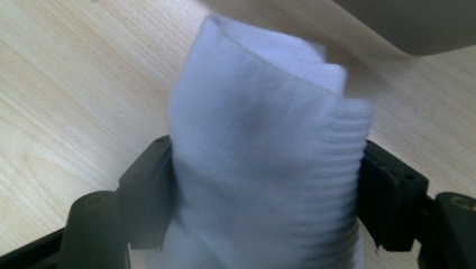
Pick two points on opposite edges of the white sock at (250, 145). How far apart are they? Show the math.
True span ≈ 6.4 cm
Edges: (172, 141), (362, 153)
Apparent span = √((362 - 172)² + (153 - 141)²) = 190 px
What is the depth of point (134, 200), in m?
0.06
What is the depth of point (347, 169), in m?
0.08
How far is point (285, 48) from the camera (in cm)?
8.3
